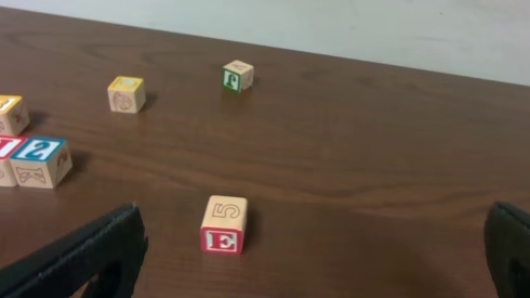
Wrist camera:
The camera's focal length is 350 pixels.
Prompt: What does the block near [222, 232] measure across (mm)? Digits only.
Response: 30

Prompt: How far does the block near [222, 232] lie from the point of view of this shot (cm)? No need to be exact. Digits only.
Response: 25

